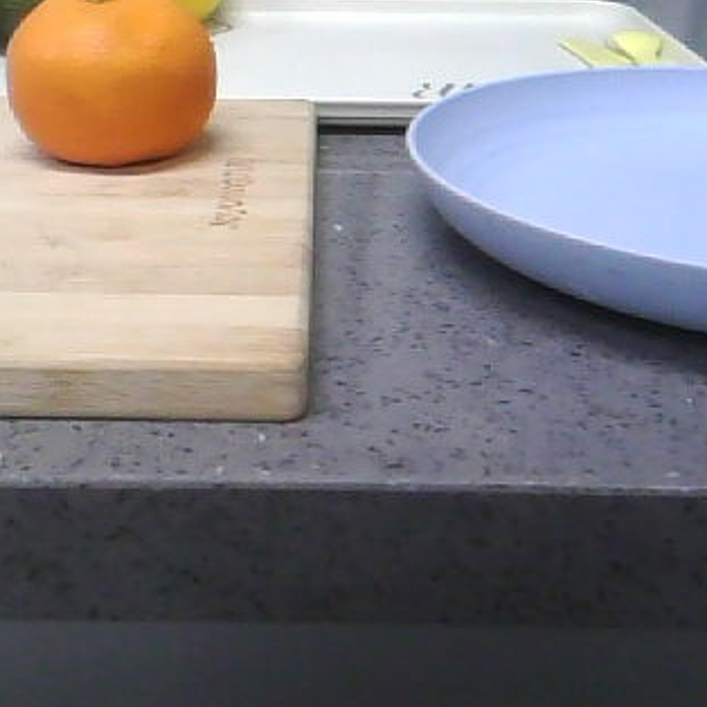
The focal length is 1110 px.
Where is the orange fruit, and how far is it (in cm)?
(100, 75), 36.2 cm
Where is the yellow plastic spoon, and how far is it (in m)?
(638, 46), 0.601 m
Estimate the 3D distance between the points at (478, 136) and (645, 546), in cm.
21.3
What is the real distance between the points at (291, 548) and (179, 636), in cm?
5.4
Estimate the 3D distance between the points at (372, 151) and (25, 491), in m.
0.280
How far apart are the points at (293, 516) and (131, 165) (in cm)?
17.7
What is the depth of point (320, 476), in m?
0.244
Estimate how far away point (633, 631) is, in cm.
28.3
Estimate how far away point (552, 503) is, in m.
0.244
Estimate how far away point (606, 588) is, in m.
0.253
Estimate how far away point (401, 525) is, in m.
0.247
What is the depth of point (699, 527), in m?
0.246
